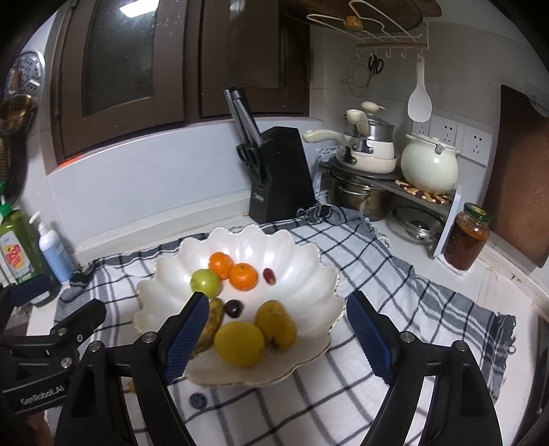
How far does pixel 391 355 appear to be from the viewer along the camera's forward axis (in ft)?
0.204

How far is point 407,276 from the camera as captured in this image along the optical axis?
0.345 m

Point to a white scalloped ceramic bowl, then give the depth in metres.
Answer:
(240,246), 0.377 metres

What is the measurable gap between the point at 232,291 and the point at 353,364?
8.61 inches

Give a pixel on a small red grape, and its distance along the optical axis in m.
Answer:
(269, 277), 0.344 m

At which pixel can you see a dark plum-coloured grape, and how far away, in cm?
[233,308], 28.0 cm

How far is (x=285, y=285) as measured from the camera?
34.3cm

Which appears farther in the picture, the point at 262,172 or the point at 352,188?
the point at 352,188

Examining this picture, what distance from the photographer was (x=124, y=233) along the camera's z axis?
411 millimetres

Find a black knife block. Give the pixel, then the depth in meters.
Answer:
[280, 174], 0.454 meters

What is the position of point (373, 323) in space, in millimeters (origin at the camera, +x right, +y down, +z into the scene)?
(42, 38, 80)

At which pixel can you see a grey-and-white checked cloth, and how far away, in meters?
(394,284), 0.339 meters

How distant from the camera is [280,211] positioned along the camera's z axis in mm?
506

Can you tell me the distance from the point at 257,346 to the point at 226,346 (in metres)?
0.035

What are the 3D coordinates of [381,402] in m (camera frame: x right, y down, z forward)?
(0.127, 0.204, 0.175)

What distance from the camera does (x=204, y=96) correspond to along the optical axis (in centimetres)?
42.9

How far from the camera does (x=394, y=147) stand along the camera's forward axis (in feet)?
1.809

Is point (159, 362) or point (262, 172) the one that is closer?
point (159, 362)

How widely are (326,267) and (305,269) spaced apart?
4.3 cm

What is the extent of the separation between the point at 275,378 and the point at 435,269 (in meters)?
0.424

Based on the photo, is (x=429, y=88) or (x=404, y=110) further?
(x=404, y=110)

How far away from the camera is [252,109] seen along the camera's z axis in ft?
1.714

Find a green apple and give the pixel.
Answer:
(205, 281)
